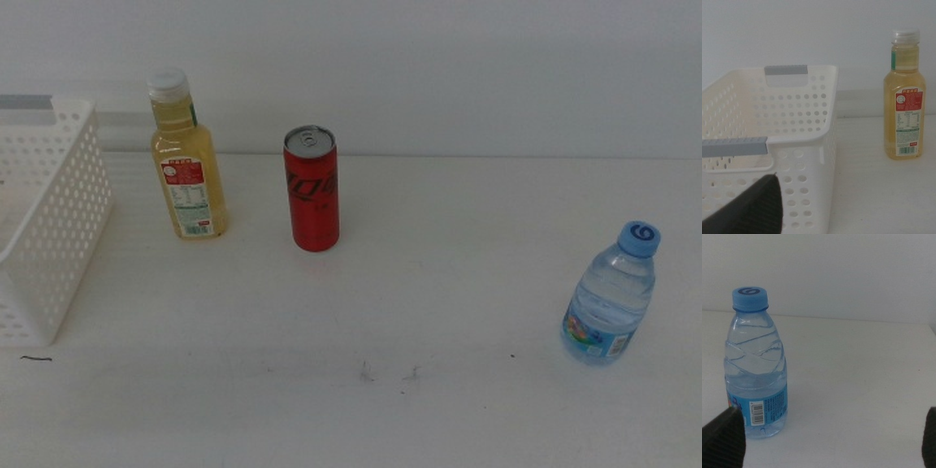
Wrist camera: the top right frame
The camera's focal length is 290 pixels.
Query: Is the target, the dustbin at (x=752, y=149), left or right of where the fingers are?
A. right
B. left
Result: B
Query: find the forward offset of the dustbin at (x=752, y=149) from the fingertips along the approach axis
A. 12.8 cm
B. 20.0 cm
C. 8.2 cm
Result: A
